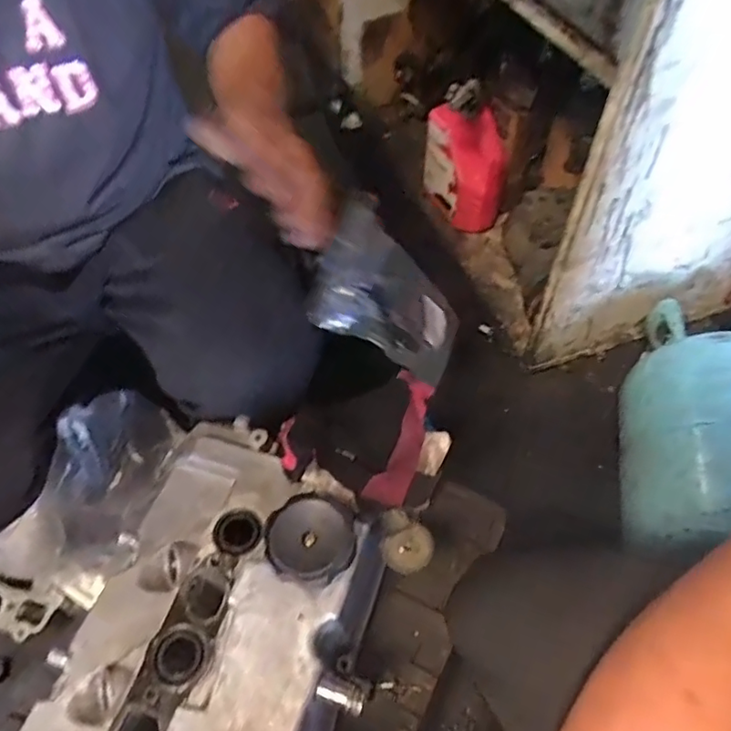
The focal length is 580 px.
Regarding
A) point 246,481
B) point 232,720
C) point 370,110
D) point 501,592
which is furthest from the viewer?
point 370,110

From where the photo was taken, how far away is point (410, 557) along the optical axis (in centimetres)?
44.2

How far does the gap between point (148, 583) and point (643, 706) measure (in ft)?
1.26

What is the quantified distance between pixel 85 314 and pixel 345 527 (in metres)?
0.41

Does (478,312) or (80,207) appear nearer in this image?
(80,207)

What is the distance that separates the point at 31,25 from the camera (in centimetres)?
50.7

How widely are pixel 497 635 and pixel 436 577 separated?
92 mm

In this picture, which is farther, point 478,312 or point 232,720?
point 478,312

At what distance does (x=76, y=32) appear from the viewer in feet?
1.68

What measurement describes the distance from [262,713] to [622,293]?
0.70m

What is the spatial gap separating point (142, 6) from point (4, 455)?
456 millimetres

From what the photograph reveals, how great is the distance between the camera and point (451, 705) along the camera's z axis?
66.2 centimetres

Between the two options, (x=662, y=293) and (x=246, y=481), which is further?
(x=662, y=293)

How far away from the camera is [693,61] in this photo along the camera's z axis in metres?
0.53

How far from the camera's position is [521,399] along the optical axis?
3.027ft

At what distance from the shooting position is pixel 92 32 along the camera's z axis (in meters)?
0.52

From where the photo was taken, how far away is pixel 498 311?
38.26 inches

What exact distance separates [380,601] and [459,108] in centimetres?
75.9

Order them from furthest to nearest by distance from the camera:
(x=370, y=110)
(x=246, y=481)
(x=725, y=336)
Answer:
(x=370, y=110) > (x=725, y=336) > (x=246, y=481)

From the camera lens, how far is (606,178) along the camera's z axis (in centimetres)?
62.0

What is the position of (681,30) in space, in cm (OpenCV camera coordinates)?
(25.6, -27.1, 46.9)

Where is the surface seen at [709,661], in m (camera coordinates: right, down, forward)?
(0.166, 0.142, 0.279)

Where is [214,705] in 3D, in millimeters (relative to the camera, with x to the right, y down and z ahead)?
(-98, 221, 377)
